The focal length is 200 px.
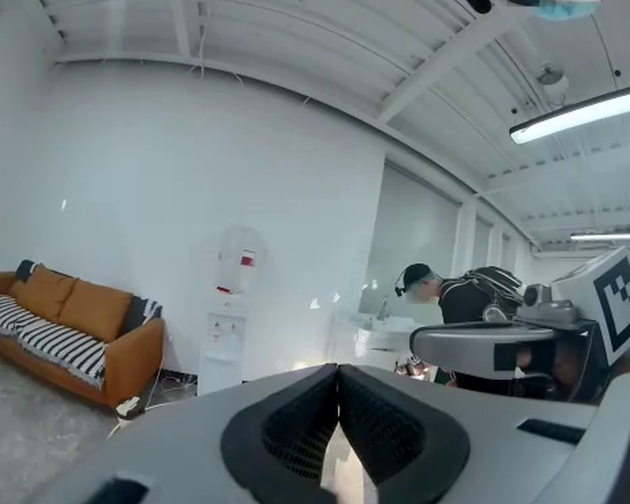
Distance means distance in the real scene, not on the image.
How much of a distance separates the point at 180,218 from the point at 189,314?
0.746 metres

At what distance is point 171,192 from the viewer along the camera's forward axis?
1.456 metres

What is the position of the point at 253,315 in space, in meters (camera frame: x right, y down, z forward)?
(-0.505, 0.511, 1.604)

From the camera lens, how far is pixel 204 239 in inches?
60.12

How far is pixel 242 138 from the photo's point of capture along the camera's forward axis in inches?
64.49

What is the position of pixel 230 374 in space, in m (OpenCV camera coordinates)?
(-0.594, 0.831, 1.233)

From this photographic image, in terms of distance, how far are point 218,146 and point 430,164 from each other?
92.81 inches

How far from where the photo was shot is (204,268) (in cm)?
151.5

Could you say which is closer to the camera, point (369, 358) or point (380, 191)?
point (369, 358)

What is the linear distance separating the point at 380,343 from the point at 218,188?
175.0 centimetres

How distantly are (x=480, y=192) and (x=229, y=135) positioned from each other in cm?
322.2

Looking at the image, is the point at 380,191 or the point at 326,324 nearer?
the point at 326,324

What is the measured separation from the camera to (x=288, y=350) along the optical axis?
1.672 meters

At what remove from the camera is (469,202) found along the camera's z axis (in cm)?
256.2

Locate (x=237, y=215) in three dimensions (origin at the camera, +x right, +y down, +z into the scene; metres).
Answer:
(-0.623, -0.295, 1.610)

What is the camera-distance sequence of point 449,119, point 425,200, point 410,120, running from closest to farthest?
point 449,119 → point 410,120 → point 425,200

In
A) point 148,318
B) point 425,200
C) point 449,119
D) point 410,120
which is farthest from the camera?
point 425,200

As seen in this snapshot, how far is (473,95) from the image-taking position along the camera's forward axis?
4.162 ft

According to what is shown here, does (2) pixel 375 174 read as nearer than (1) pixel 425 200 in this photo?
Yes

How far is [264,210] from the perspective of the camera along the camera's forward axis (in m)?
1.676

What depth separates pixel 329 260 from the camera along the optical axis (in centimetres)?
182.4

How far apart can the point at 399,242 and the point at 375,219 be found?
442 mm

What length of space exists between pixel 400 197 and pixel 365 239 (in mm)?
766
